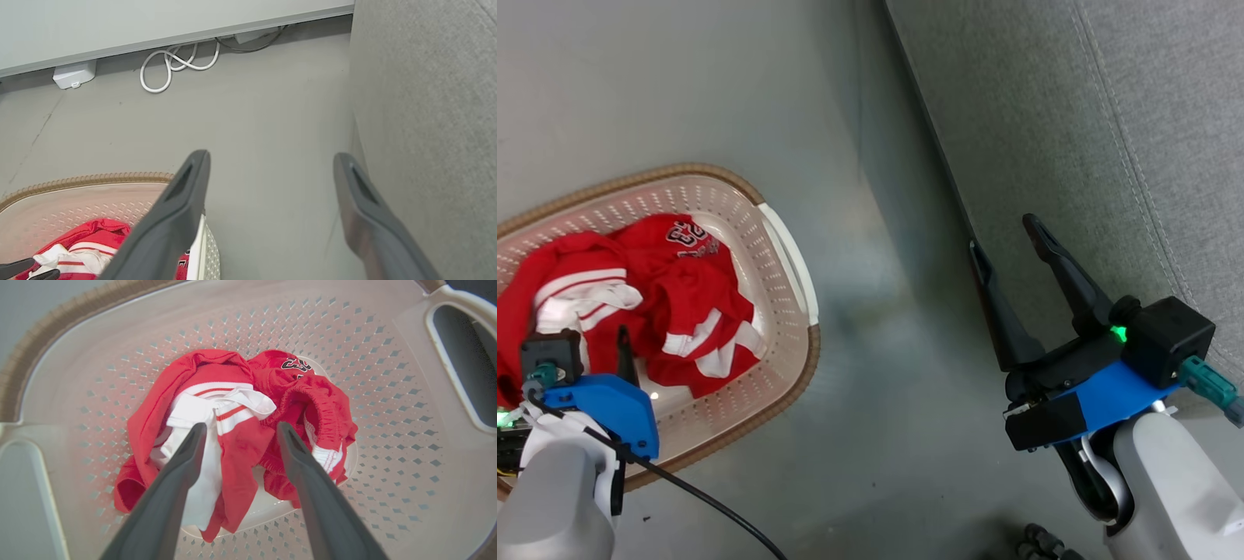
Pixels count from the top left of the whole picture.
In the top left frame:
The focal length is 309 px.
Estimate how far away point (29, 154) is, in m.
0.651
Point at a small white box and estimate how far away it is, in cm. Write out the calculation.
Position in the image: (74, 73)
Opposite edges: (53, 80), (95, 71)
Apparent size = √((95 − 53)² + (80 − 71)²) = 43 px
Physical size ≈ 10.1 cm
Depth = focal length × physical size ÷ apparent size = 309 × 10.1 ÷ 43 = 72.6 cm
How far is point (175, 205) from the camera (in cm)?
8.2
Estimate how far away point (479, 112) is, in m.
0.152
